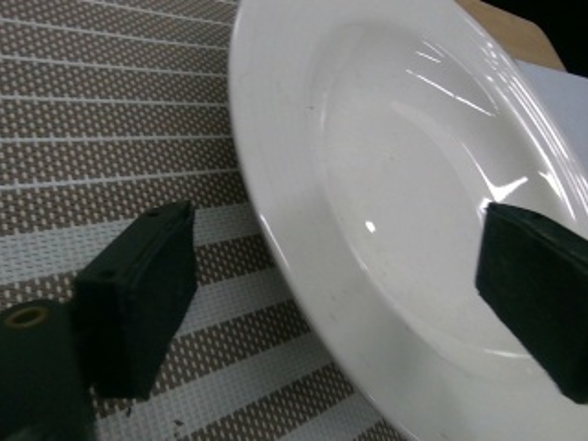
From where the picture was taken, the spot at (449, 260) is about 16.9 cm away.
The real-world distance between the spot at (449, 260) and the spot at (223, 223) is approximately 10.0 cm.
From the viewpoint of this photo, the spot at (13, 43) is 11.0 cm away.
